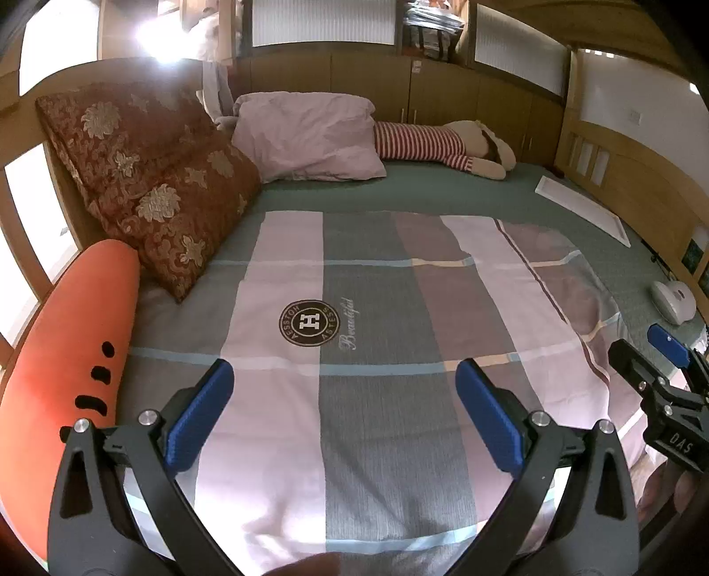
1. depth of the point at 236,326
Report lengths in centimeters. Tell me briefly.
Approximately 35.0 cm.
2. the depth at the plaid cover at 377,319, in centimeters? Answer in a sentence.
I'd estimate 37.0 cm.
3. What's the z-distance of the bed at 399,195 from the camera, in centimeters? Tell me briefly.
Looks like 68.6 cm.
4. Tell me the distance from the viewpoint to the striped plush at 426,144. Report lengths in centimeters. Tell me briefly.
89.7 cm or so.
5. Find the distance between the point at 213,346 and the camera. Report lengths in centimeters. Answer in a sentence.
That's 32.3 cm.
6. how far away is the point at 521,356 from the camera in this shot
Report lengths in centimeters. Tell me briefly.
Estimated at 31.7 cm.
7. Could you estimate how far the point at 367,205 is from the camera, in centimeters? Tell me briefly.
Looks like 63.3 cm.
